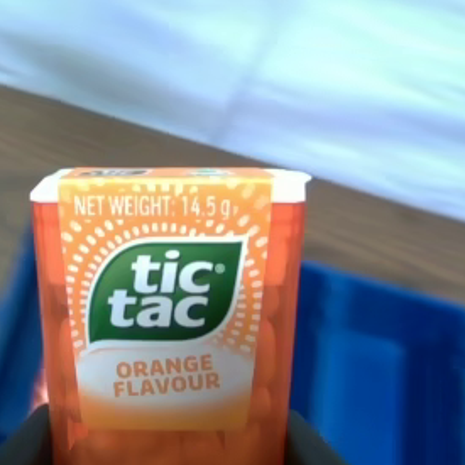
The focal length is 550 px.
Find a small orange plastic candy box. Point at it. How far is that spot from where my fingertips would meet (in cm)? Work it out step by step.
Where the fingertips would meet: pixel (158, 444), depth ≈ 9.6 cm
Small orange plastic candy box: pixel (166, 242), depth ≈ 7.5 cm
Ahead = object depth − fingertip depth = 7.5 − 9.6 = -2.1 cm
Right of the fingertips ≈ 0.1 cm
Down from the fingertips ≈ -3.6 cm
Straight-line distance = √(ahead² + right² + down²) = √((-2.1)² + 0.1² + (-3.6)²) = 4.2 cm
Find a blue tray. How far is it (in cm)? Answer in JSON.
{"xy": [384, 352], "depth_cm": 39.6}
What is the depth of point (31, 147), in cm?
44.0
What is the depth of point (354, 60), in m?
0.354
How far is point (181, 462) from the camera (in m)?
0.080
